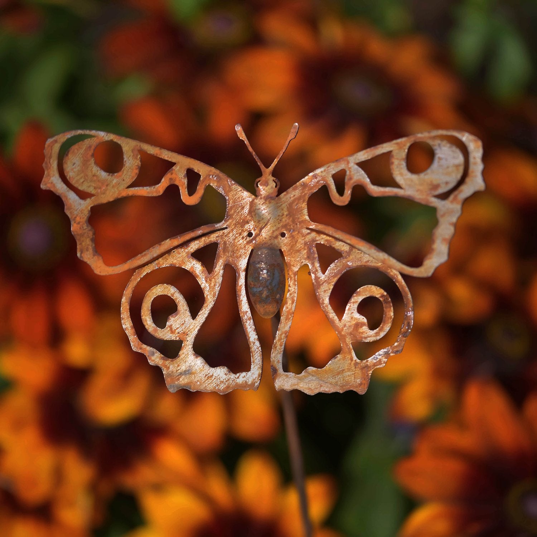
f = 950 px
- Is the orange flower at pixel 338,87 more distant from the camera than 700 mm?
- No.
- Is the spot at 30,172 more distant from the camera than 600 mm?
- No.
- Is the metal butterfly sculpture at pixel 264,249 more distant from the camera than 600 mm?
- No.
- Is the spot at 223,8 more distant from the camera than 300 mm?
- Yes.
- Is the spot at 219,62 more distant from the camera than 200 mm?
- Yes.
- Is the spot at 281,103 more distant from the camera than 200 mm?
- Yes.
